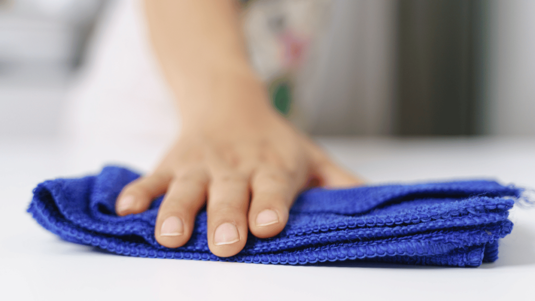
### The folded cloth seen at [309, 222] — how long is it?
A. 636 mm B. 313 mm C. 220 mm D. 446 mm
C.

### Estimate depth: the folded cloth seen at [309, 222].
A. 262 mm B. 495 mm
A.

